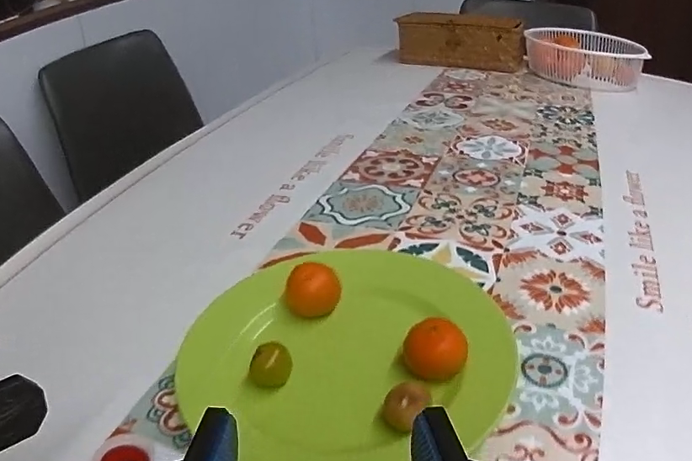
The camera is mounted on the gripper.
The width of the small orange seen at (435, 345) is 4.0 cm.
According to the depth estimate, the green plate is 29.2 cm from the camera.
